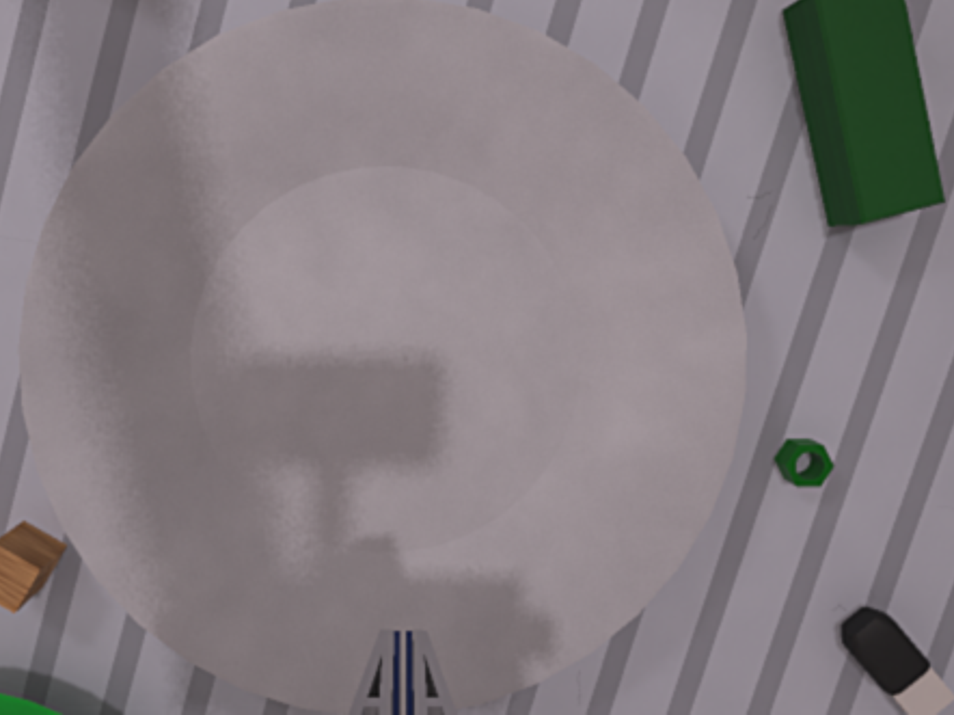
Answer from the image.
1. lateral delta fingertips to the cube located at (x=18, y=567)
138 mm left.
2. Quick one: in the hand's frame, is the plate located at (x=383, y=351) up or down from the tool line, and how far?
52 mm up.
3. Which one, up or down in the camera frame, makes the tool point straight at the block located at (x=864, y=100)?
Up.
4. From the fingertips, how would one move along the gripper's axes to arrive at the nut?
156 mm right, 7 mm up, 111 mm forward.
